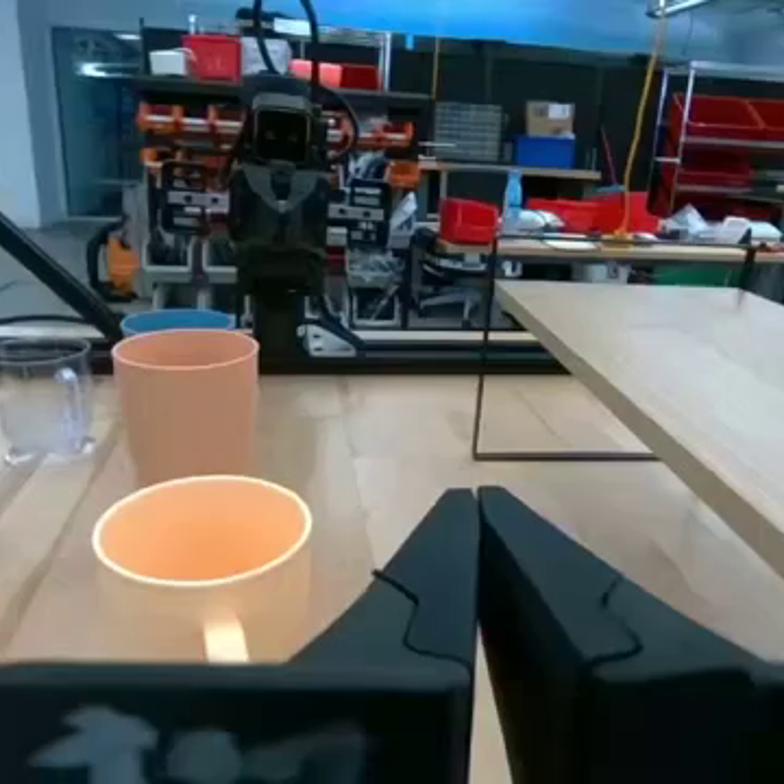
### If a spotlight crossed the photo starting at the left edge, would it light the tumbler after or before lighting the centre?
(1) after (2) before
2

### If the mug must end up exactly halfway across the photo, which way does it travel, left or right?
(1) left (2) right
2

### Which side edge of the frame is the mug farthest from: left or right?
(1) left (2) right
2

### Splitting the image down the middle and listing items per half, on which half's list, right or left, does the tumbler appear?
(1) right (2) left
2

